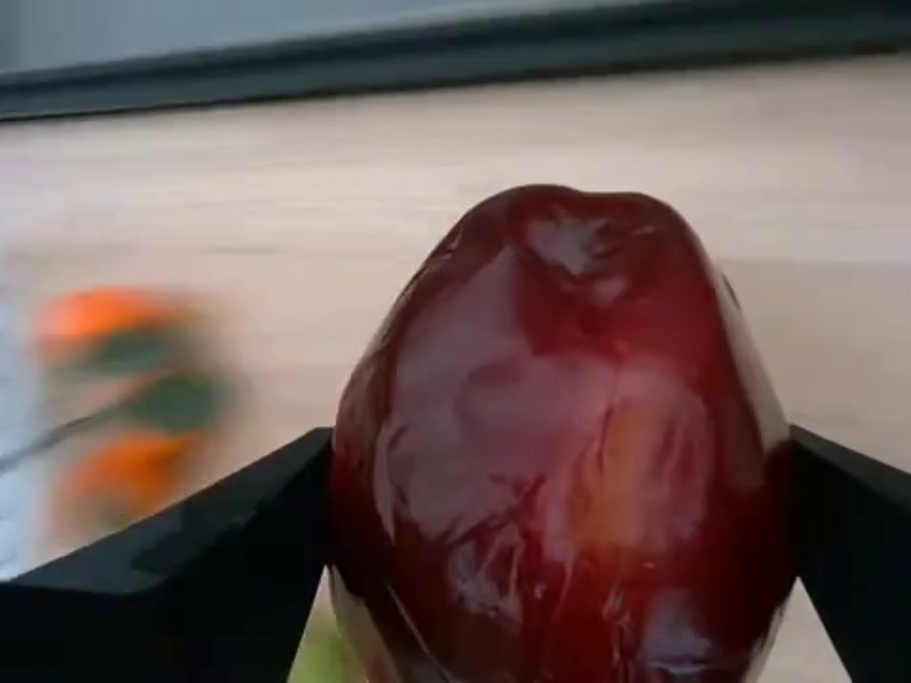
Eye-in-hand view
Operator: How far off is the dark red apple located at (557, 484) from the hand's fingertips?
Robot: I estimate 3.7 cm.
